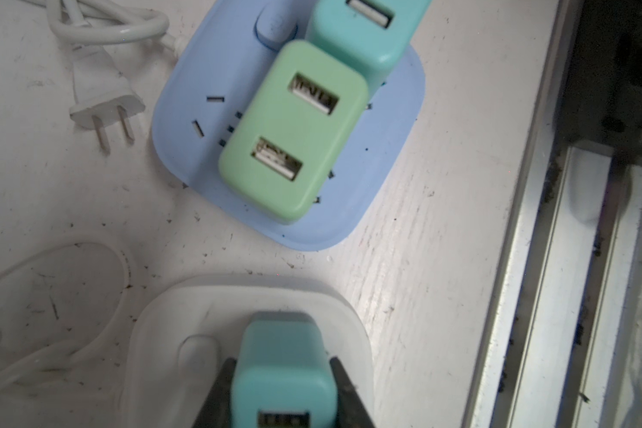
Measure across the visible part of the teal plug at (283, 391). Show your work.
Real size ≈ 2.6 cm
Edges: (231, 391), (337, 393)
Apparent size = sqrt((337 - 231)^2 + (393 - 391)^2) = 106 px
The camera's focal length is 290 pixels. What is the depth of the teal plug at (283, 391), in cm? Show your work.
Distance from the camera = focal length * real size / apparent size = 290 * 2.6 / 106 = 7.1 cm
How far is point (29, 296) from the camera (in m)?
0.146
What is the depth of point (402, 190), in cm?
14.6
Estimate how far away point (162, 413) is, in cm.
11.3
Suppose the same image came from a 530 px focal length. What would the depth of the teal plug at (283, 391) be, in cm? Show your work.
Distance from the camera = focal length * real size / apparent size = 530 * 2.6 / 106 = 13.0 cm
